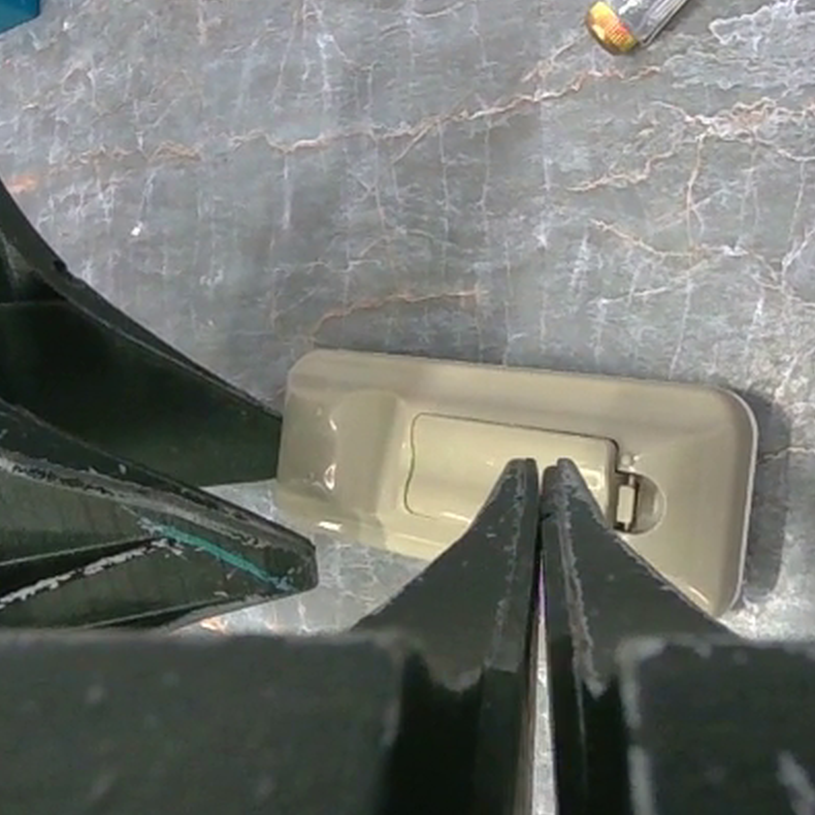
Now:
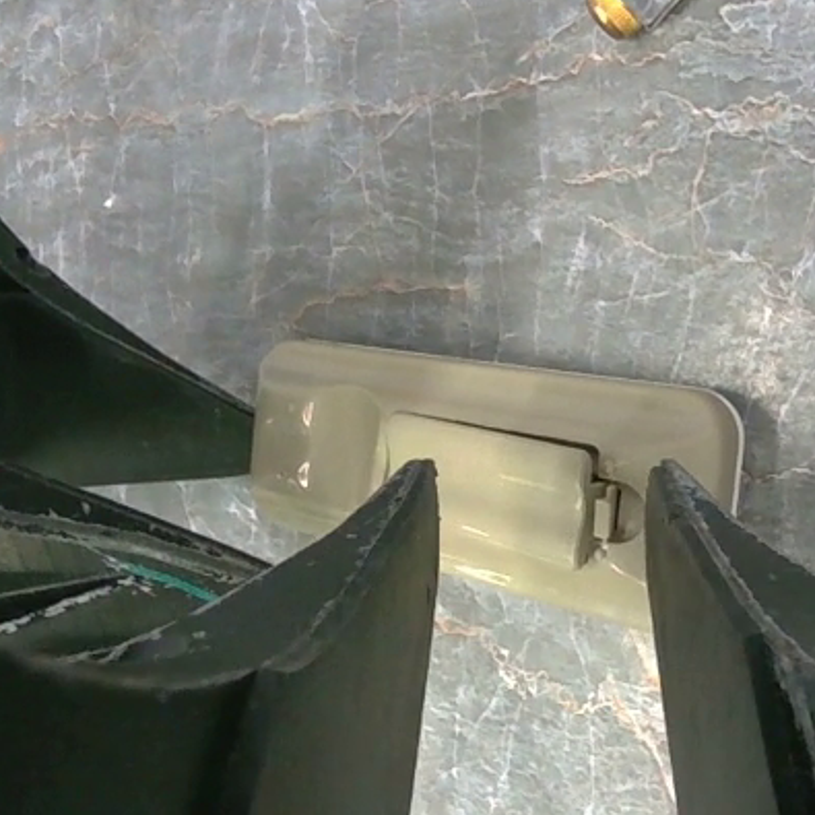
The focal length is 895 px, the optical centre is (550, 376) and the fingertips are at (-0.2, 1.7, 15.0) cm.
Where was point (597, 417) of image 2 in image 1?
[601, 403]
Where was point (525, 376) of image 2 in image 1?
[534, 374]
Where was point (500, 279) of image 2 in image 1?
[508, 283]
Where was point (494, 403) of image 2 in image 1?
[508, 401]
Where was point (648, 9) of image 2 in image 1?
[643, 26]
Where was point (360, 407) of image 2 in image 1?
[382, 410]
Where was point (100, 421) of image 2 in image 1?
[129, 427]
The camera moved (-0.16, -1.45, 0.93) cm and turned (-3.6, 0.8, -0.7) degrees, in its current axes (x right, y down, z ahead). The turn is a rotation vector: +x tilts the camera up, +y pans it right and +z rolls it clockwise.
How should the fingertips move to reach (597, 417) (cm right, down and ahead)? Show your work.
Same point in image 1: (601, 403)
Lens distortion: small
Corrected for the turn = (601, 403) rotated by (3.6, -0.8, 0.7) degrees = (588, 347)
Parallax in y = 347 - 417 = -70 px
Pixels from centre = 347 - 376 = -29 px
Depth = (focal length · move down - pixels from centre · move ahead) / parallax = (895 · (-1.45) - (-29) · 0.93) / (-70) = (-1297.75 - (-26.97)) / (-70) = -1270.78 / (-70) = 18.2 cm
Right of the camera = (x - centre x) · depth / focal length = (597 - 550) · 18.2 / 895 = 1.0 cm
Down from the camera = (y - centre y) · depth / focal length = (417 - 376) · 18.2 / 895 = 0.8 cm
From the fingertips = (right, down, depth) - fingertips = (1.0, 0.8, 18.2) - (-0.2, 1.7, 15.0) = (1.2, -0.9, 3.2) cm
Between the fingers? no
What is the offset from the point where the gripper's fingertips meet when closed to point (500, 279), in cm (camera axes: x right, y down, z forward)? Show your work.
Same point in image 1: (508, 283)
Lens distortion: small
Corrected for the turn = (508, 283) rotated by (3.6, -0.8, 0.7) degrees = (497, 225)
Parallax in y = 225 - 279 = -54 px
Pixels from centre = 225 - 376 = -151 px
Depth = (focal length · move down - pixels from centre · move ahead) / parallax = (895 · (-1.45) - (-151) · 0.93) / (-54) = (-1297.75 - (-140.43)) / (-54) = -1157.32 / (-54) = 21.4 cm
Right of the camera = (x - centre x) · depth / focal length = (500 - 550) · 21.4 / 895 = -1.2 cm
Down from the camera = (y - centre y) · depth / focal length = (279 - 376) · 21.4 / 895 = -2.3 cm
From the fingertips = (right, down, depth) - fingertips = (-1.2, -2.3, 21.4) - (-0.2, 1.7, 15.0) = (-1.0, -4.0, 6.4) cm
Between the fingers? no
